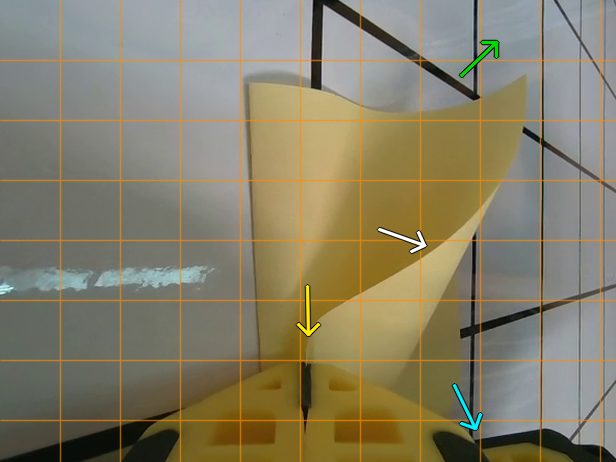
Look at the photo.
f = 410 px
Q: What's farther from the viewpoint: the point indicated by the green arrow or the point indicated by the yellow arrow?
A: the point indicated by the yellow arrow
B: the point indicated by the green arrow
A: B: the point indicated by the green arrow
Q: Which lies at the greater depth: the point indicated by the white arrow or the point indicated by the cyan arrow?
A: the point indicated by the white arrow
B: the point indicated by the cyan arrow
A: B: the point indicated by the cyan arrow
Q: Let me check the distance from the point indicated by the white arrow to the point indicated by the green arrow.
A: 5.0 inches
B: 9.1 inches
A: A: 5.0 inches
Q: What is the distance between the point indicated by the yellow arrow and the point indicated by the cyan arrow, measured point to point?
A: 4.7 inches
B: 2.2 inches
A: A: 4.7 inches
